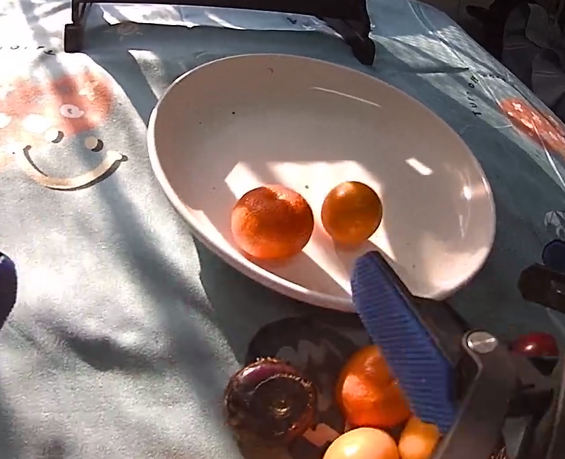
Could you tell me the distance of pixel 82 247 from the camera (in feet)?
0.705

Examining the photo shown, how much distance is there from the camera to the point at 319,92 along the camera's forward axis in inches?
14.23

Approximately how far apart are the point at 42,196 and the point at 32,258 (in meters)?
0.047

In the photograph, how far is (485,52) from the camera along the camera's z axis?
590 millimetres

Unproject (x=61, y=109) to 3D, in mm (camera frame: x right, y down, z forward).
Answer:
(-167, -88, 276)

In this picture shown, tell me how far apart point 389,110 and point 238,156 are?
159mm

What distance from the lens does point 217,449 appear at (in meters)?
0.171

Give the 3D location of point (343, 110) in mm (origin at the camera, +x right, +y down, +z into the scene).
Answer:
(57, -104, 362)

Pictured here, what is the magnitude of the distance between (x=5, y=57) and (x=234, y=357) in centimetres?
32.6

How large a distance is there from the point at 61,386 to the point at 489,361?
0.172m

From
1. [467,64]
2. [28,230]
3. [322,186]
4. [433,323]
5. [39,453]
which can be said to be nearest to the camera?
[433,323]

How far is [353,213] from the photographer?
238 millimetres

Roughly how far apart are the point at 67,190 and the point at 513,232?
346 millimetres

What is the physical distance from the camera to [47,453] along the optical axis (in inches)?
5.64

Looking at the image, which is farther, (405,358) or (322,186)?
(322,186)

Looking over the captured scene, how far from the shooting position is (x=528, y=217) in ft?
1.090

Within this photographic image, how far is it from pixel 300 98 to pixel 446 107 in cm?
18.6

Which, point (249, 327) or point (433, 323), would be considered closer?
point (433, 323)

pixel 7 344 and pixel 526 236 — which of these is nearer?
pixel 7 344

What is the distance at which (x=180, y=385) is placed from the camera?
187mm

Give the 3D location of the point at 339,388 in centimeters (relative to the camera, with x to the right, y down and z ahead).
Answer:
(3.0, 7.8, 19.2)

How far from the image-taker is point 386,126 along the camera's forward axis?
36.2cm

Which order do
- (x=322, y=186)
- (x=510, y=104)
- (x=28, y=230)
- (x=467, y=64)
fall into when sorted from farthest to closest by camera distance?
(x=467, y=64) > (x=510, y=104) > (x=322, y=186) > (x=28, y=230)
